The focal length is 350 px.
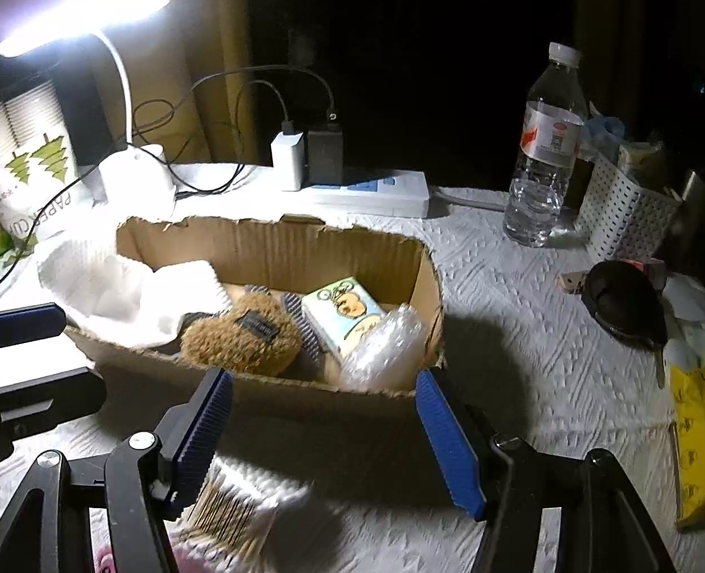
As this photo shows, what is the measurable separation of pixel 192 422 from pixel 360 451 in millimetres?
149

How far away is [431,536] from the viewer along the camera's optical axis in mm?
166

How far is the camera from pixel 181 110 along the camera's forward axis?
47.6 centimetres

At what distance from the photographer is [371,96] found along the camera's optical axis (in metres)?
0.545

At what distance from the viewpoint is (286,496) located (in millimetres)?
155

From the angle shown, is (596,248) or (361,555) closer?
(361,555)

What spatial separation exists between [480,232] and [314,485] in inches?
12.26

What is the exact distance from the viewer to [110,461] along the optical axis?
0.059m

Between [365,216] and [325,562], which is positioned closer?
[325,562]

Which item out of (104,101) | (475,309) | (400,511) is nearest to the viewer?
(400,511)

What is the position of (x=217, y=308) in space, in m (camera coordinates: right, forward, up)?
(-0.098, 0.239, -0.016)

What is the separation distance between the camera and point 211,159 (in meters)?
0.593

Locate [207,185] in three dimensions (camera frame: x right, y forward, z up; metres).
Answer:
(-0.194, 0.425, 0.137)

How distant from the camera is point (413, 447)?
0.208m

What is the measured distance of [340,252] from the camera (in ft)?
0.874

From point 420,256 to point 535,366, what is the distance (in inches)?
5.25

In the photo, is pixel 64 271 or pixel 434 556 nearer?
pixel 434 556

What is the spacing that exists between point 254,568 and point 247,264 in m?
0.229

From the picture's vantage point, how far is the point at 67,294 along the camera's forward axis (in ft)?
0.627

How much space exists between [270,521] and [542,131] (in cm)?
37.2

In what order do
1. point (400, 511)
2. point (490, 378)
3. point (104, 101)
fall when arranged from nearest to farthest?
1. point (400, 511)
2. point (490, 378)
3. point (104, 101)

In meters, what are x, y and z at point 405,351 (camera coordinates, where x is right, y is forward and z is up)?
(0.028, 0.177, -0.034)

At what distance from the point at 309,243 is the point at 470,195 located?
26.3 cm
